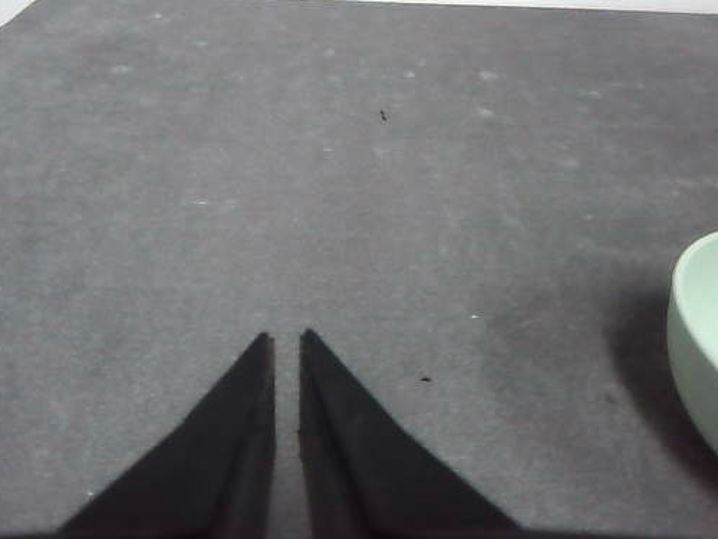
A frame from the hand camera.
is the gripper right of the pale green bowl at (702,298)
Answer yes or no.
no
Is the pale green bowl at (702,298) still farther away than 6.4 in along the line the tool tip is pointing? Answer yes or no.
no
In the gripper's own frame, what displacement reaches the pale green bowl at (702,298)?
6.4 in to the right, 2.3 in down and 4.8 in forward
